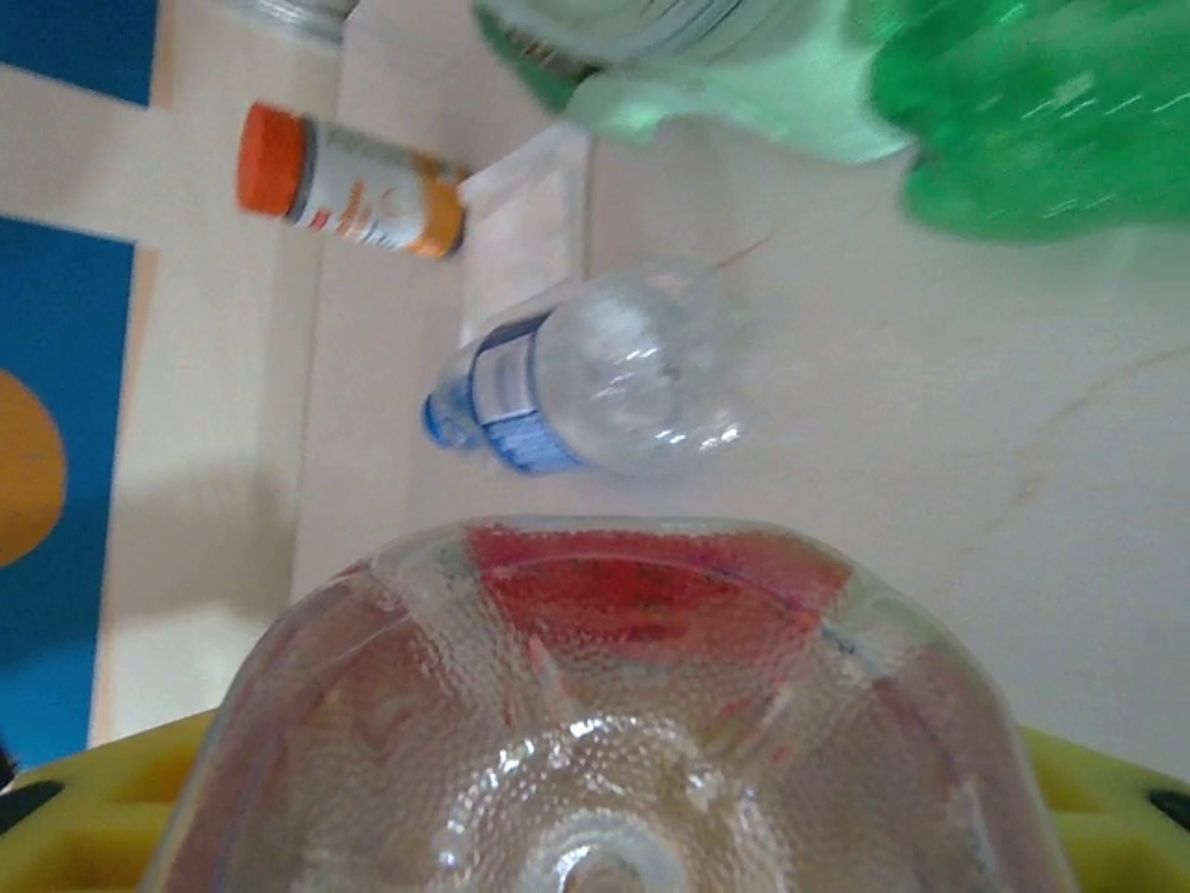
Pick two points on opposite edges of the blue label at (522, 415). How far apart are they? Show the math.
Physical size ~ 5.0 cm
Edges: (502, 325), (536, 474)
Size in the image = sqrt((536 - 502)**2 + (474 - 325)**2) = 153 px
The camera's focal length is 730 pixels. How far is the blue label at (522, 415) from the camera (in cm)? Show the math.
Distance from the camera = focal length * physical size / size in the image = 730 * 5.0 / 153 = 23.9 cm
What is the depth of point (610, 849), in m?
0.07
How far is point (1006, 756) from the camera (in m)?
0.07
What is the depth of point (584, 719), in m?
0.07
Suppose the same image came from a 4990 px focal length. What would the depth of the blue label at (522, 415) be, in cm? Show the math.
Distance from the camera = focal length * physical size / size in the image = 4990 * 5.0 / 153 = 163.1 cm
